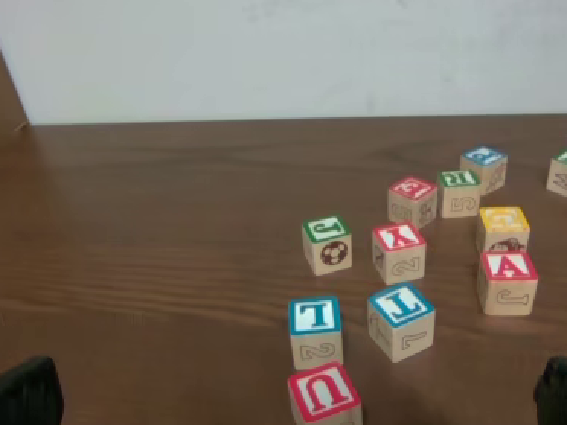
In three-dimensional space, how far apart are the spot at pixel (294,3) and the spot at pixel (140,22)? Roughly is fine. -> Approx. 0.20 m.
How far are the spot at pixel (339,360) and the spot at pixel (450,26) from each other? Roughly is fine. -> Approx. 0.41 m.
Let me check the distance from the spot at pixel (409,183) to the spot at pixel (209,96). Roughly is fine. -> Approx. 0.33 m.
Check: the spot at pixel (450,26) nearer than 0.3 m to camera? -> No.
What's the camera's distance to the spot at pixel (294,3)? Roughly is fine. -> Approx. 0.56 m.
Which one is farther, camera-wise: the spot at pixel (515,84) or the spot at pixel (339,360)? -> The spot at pixel (515,84).
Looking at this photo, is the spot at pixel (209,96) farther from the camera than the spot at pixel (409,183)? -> Yes.
